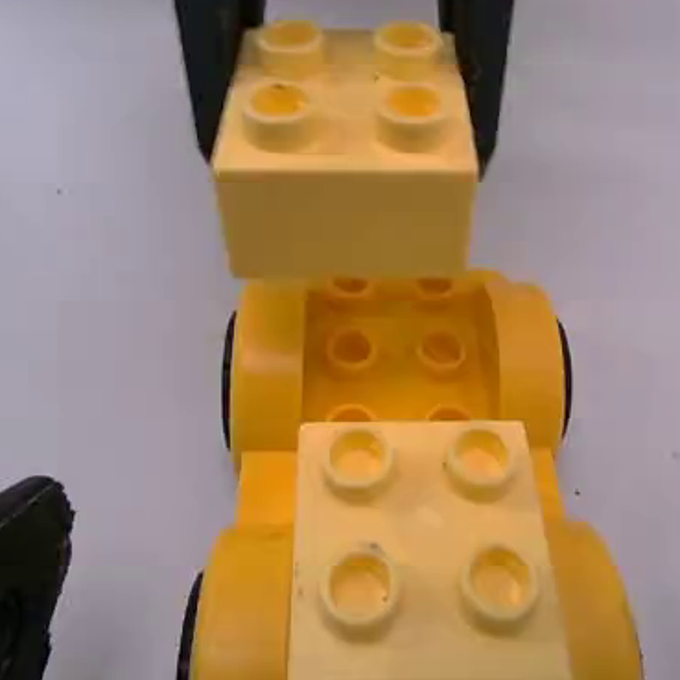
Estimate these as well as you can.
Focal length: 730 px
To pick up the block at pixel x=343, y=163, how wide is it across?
About 3.2 centimeters
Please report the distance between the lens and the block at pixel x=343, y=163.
About 8.7 centimeters
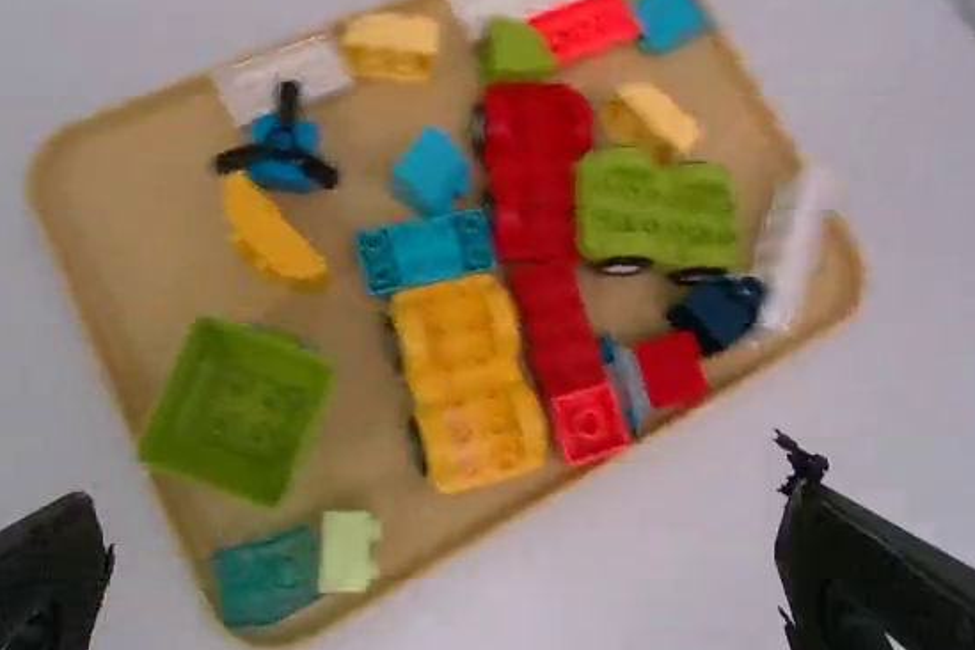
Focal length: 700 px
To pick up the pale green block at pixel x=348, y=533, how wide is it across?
About 2.1 centimeters
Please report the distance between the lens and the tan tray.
About 34.2 centimeters
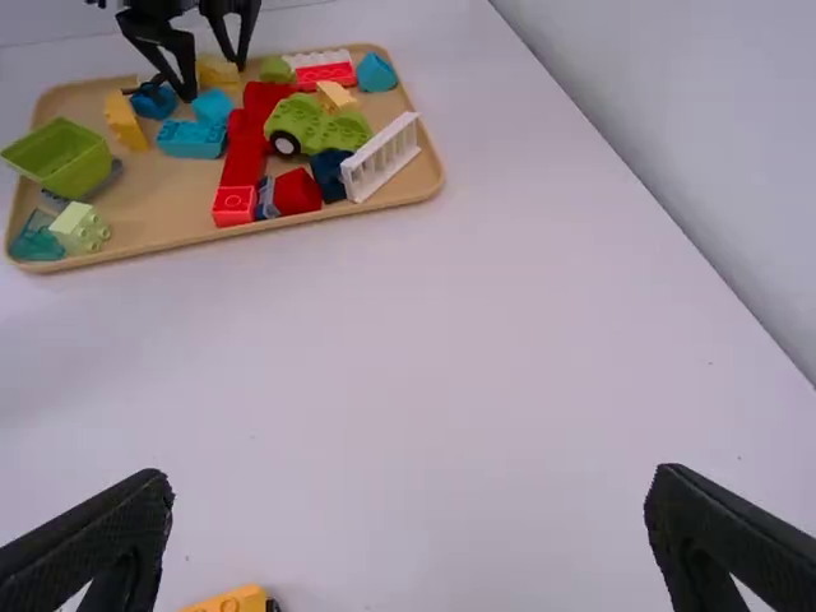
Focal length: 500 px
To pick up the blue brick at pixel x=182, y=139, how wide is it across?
About 3.4 centimeters
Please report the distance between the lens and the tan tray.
About 44.5 centimeters
